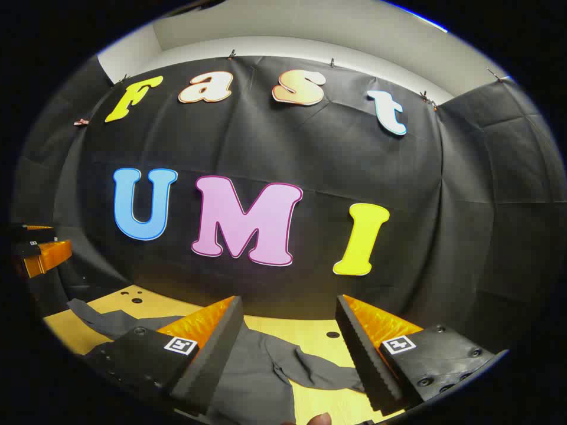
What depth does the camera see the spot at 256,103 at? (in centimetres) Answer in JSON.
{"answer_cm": 60.1}
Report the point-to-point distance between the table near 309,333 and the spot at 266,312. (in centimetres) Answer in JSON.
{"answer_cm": 20.2}
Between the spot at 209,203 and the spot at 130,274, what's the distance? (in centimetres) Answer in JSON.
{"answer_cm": 60.0}
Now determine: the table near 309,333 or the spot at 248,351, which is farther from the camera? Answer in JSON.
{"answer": "table near 309,333"}
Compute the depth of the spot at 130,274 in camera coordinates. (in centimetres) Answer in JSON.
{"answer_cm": 62.7}
